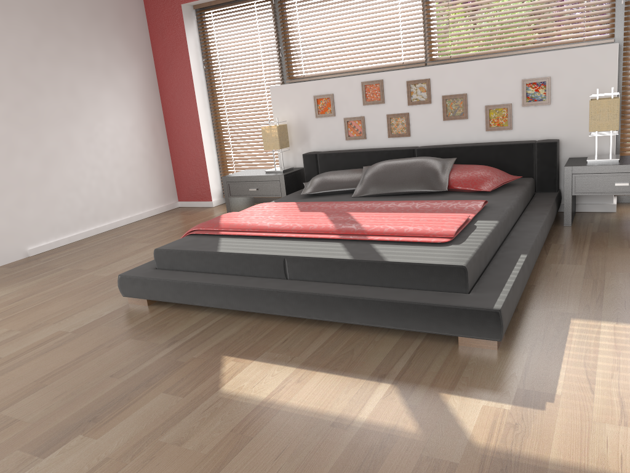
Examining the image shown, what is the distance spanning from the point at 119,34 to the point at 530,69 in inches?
154

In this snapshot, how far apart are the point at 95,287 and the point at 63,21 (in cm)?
274

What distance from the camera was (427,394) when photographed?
197cm

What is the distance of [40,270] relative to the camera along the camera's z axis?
13.9ft

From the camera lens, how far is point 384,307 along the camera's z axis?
240 cm

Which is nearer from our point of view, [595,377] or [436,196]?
[595,377]

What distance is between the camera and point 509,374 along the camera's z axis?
6.70 feet

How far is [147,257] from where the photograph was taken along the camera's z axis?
14.0 feet

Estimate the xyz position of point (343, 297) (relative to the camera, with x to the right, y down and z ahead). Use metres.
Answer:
(0.13, 0.28, 2.50)

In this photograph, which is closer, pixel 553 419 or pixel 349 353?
pixel 553 419

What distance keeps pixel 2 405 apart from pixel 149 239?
269 cm

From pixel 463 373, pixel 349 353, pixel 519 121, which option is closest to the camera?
pixel 463 373

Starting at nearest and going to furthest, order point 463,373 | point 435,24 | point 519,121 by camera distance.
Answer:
point 463,373
point 519,121
point 435,24

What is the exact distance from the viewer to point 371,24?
485cm

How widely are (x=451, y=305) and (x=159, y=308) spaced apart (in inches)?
67.0

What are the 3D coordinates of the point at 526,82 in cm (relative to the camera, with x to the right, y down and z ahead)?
(159, -116, 411)

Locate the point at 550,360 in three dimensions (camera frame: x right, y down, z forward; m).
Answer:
(0.91, 0.48, 2.11)

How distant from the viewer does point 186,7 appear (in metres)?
5.60

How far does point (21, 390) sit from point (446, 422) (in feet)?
5.83

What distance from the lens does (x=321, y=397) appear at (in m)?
2.03

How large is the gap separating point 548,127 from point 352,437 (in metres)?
3.23

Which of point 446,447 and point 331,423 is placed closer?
point 446,447

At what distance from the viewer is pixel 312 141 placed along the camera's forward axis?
513cm
